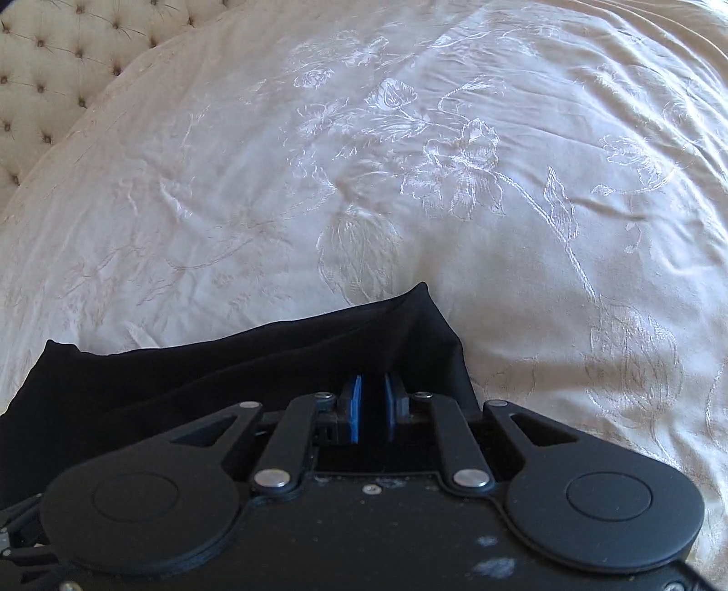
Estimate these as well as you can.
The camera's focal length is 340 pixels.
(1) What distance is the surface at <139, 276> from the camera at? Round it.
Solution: about 24 cm
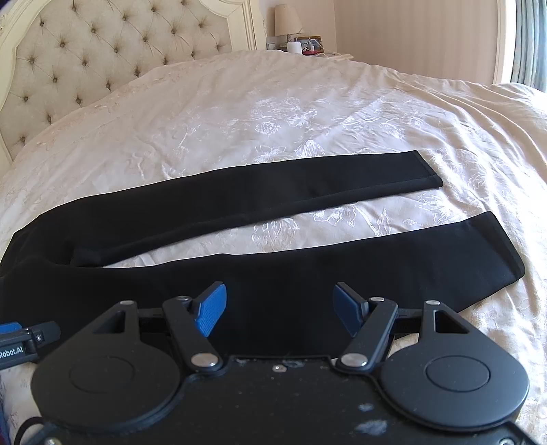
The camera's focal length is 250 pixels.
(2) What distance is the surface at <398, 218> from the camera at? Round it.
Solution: about 27 cm
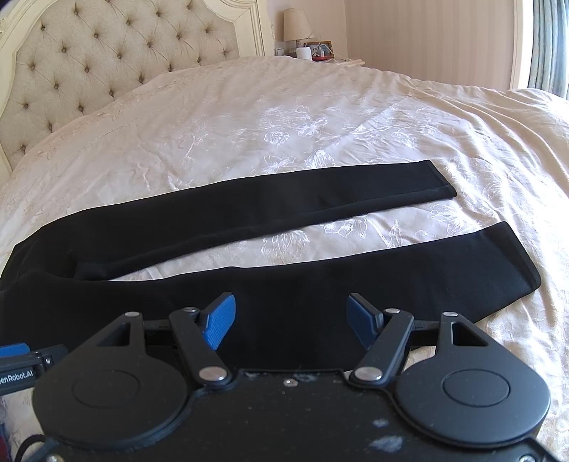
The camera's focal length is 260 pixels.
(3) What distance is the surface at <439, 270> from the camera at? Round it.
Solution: about 22 cm
